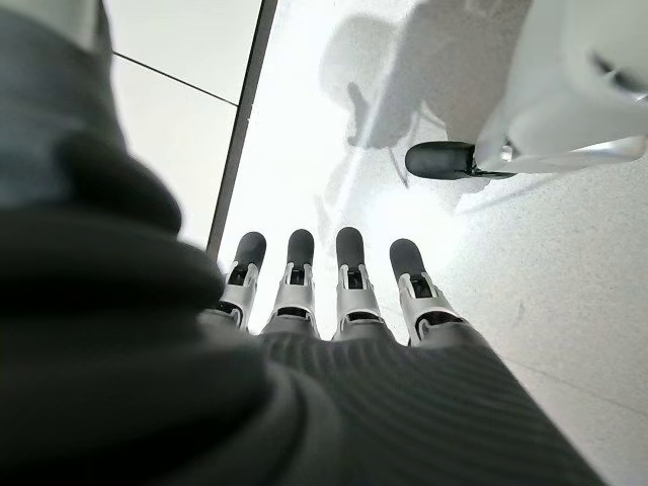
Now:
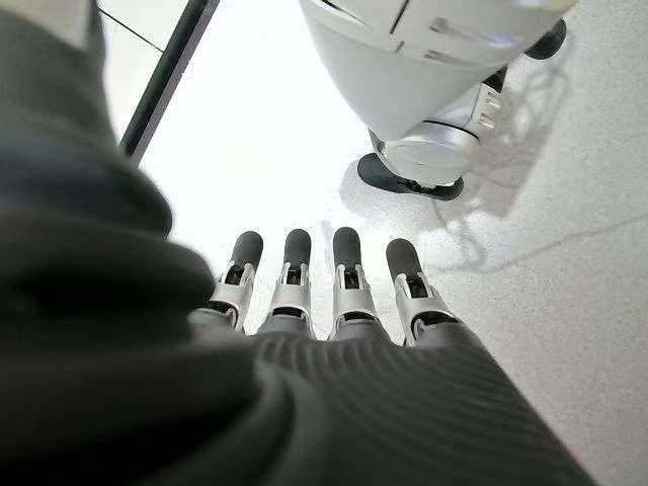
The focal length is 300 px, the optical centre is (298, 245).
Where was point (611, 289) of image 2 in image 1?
out of view
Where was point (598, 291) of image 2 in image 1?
out of view
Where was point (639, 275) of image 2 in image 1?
out of view
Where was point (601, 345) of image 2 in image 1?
out of view
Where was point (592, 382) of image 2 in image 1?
out of view
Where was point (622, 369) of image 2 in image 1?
out of view
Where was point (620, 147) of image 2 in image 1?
out of view
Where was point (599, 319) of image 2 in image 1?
out of view
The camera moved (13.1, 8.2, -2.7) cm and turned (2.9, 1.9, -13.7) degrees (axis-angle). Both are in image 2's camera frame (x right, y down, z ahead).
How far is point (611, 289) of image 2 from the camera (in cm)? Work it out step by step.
Match in image 1: out of view, so can't triangulate
Depth ≈ 43.6 cm
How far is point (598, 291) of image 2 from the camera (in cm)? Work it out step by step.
Match in image 1: out of view, so can't triangulate
Depth ≈ 43.7 cm
